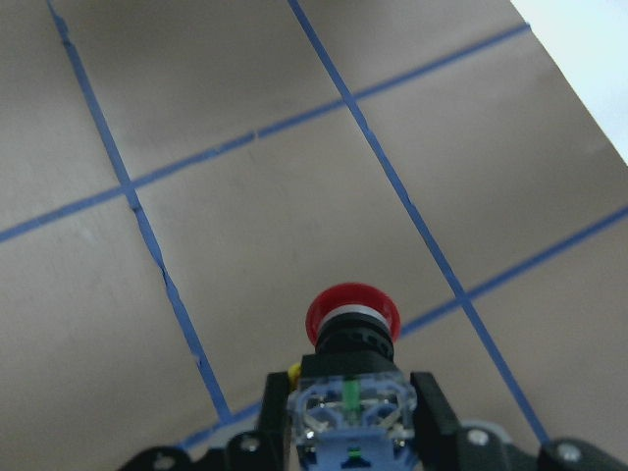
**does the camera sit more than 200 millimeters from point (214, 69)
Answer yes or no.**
Yes

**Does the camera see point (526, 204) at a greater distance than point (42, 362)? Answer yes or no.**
Yes

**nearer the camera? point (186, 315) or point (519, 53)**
Point (186, 315) is closest.

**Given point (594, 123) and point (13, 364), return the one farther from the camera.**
Point (594, 123) is the more distant one.

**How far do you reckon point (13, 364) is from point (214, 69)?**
About 334 millimeters, straight-line.

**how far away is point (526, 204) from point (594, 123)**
Approximately 134 millimeters.

